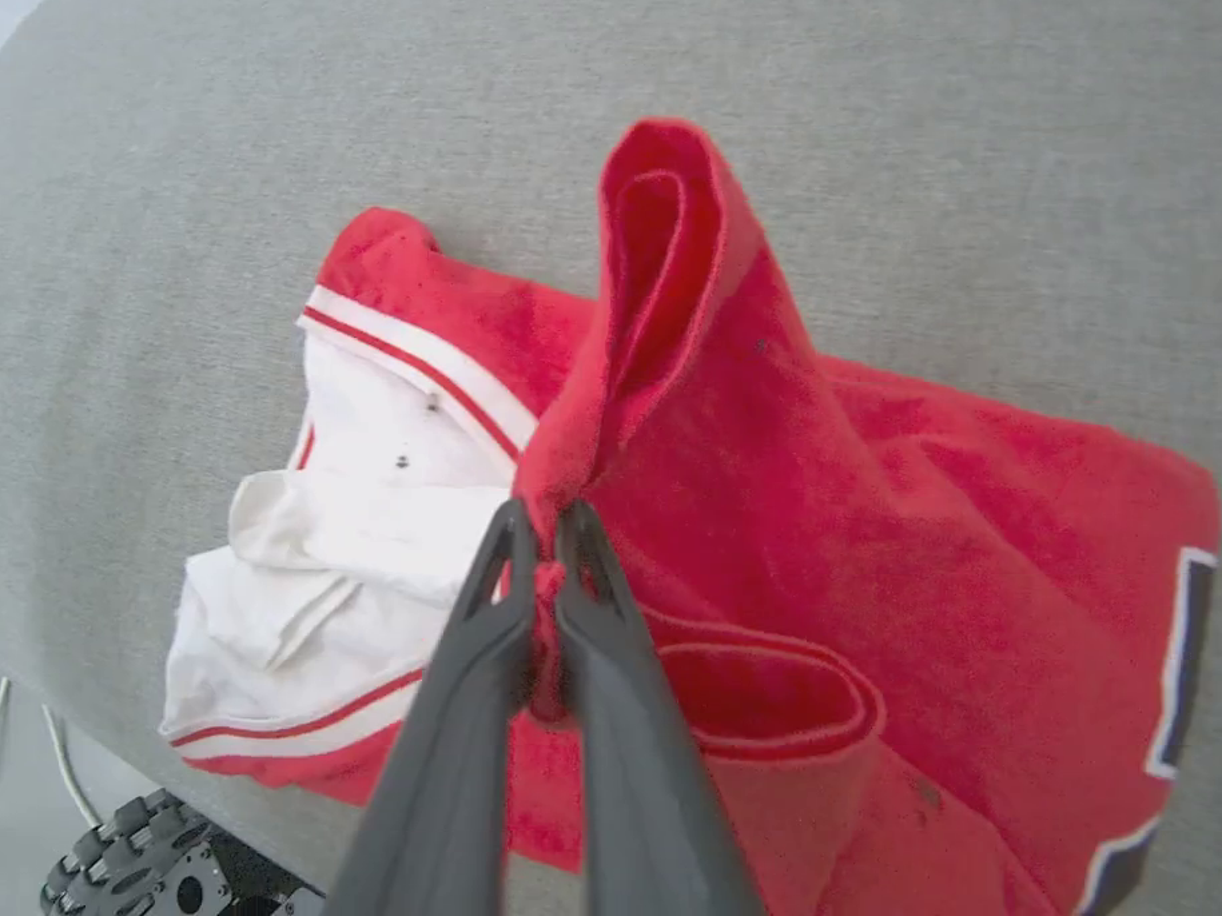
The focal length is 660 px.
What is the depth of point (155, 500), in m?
0.27
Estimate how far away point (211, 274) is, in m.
0.29
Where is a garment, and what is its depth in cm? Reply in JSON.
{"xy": [896, 489], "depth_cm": 14.6}
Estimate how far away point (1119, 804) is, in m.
0.13
